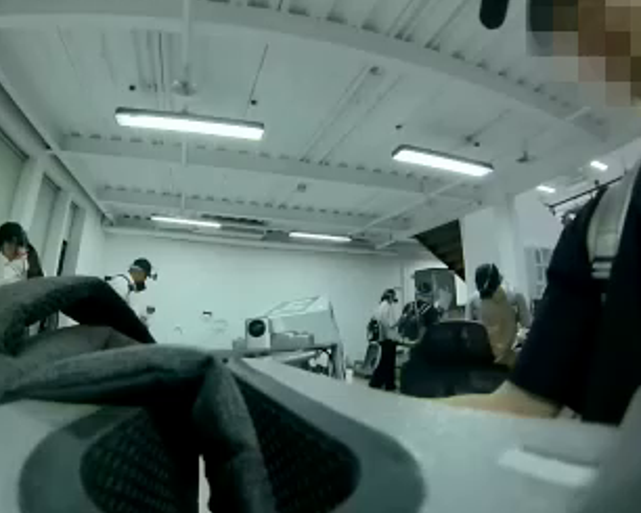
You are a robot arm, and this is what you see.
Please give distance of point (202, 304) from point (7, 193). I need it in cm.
275.1 centimetres.
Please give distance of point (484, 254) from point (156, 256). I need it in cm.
444.1 centimetres.
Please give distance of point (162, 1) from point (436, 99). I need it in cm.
219.3 centimetres.
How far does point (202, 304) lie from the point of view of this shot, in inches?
159.1 inches.
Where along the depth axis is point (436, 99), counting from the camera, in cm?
249.4 centimetres.
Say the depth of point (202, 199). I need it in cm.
397.1 centimetres.
